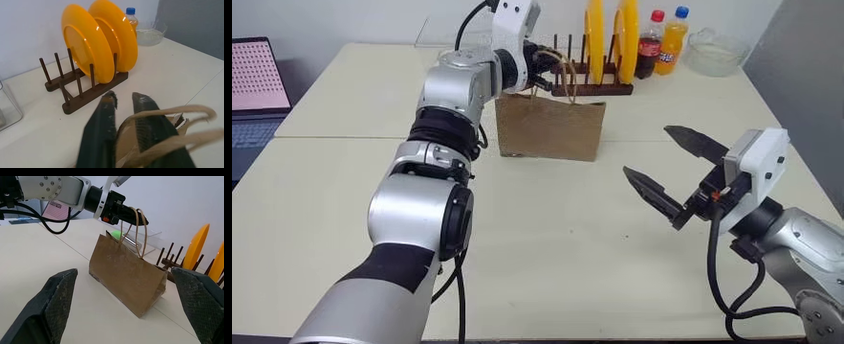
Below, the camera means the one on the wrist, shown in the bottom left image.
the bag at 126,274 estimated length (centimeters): 19.8
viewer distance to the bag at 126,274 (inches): 12.3
